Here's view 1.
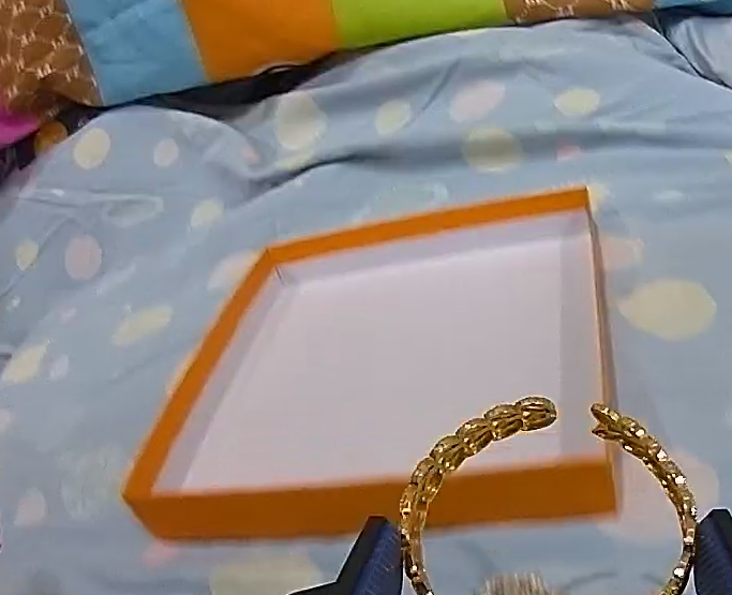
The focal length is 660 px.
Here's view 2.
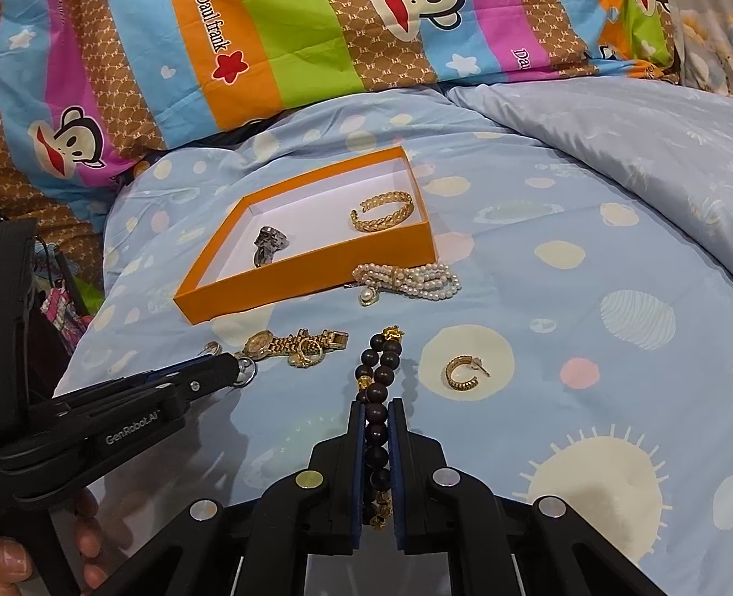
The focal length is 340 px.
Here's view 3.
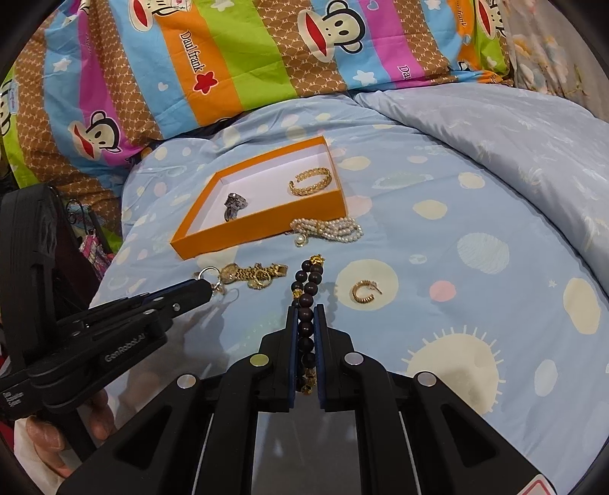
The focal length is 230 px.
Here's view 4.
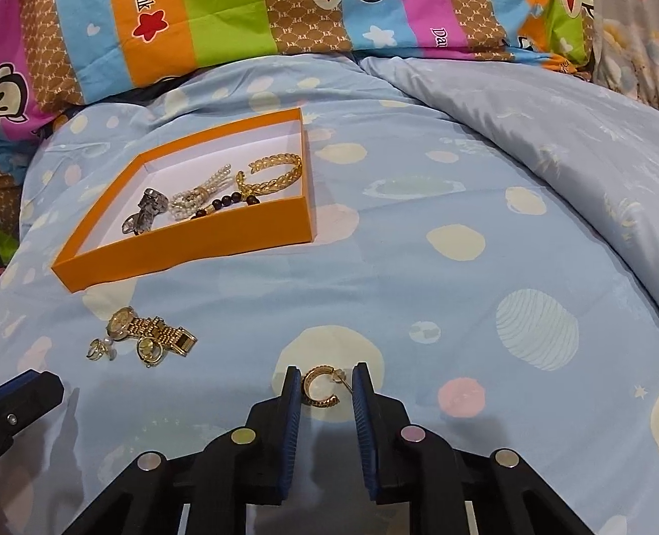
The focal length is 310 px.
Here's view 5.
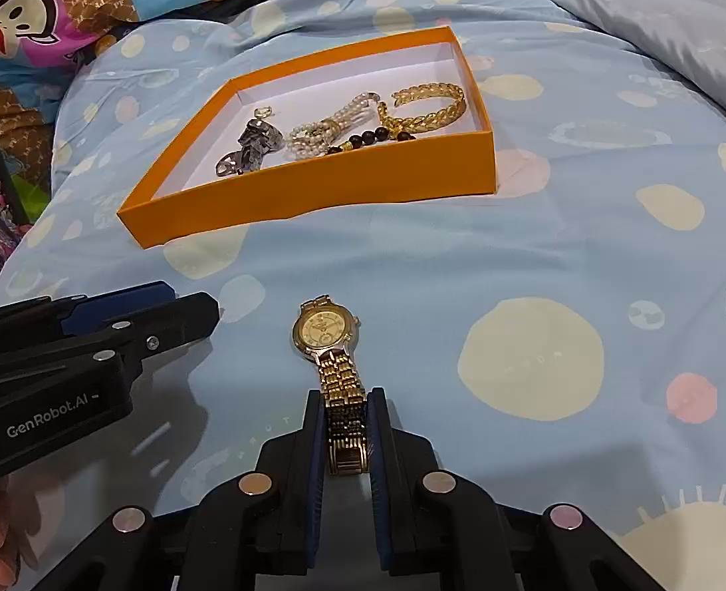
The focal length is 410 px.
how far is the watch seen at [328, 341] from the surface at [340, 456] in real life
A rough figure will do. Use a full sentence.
The actual distance between the surface at [340, 456] and the watch seen at [328, 341] is close to 4 centimeters.
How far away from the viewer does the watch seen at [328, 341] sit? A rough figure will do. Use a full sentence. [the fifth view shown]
From the look of it, the watch seen at [328, 341] is 14 centimeters from the camera.
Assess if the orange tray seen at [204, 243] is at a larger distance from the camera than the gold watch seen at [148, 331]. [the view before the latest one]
yes
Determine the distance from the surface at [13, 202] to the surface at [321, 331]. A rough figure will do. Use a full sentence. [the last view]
Going straight from the surface at [13, 202] to the surface at [321, 331] covers 61 centimeters.
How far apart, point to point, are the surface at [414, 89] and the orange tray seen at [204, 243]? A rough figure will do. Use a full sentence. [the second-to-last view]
The straight-line distance between the surface at [414, 89] and the orange tray seen at [204, 243] is 37 centimeters.
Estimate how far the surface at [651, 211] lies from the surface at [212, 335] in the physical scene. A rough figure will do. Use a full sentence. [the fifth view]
Measured in 3D, the distance from the surface at [212, 335] to the surface at [651, 211] is 20 centimeters.
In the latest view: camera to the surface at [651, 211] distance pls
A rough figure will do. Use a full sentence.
The surface at [651, 211] is at a depth of 15 centimeters.
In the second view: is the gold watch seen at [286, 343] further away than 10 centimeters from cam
yes
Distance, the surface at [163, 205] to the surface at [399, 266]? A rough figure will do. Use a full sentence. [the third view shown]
The surface at [399, 266] lies at a distance from the surface at [163, 205] of about 51 centimeters.
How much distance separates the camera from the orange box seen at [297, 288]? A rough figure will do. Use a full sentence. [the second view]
The orange box seen at [297, 288] appears at a camera distance of 24 centimeters.
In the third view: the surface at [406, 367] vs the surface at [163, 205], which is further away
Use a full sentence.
Depth comparison of the surface at [406, 367] and the surface at [163, 205]: the farther is the surface at [163, 205].
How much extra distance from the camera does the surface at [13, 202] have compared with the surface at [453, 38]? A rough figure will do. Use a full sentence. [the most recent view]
The depth gap between the surface at [453, 38] and the farther surface at [13, 202] is 17 centimeters.
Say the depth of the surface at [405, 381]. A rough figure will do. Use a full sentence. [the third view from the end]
The distance from the camera to the surface at [405, 381] comes out to 7 centimeters.
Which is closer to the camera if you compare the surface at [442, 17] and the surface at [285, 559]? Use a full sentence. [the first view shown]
Depth-wise, of the surface at [442, 17] and the surface at [285, 559], the nearer is the surface at [285, 559].
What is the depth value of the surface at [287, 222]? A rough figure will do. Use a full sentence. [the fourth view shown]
The scene depth at the surface at [287, 222] is 17 centimeters.
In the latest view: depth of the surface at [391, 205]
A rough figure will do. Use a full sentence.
Looking through the camera, the surface at [391, 205] is about 18 centimeters away.
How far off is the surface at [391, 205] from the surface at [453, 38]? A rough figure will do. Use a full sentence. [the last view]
The real-world distance between the surface at [453, 38] and the surface at [391, 205] is approximately 19 centimeters.
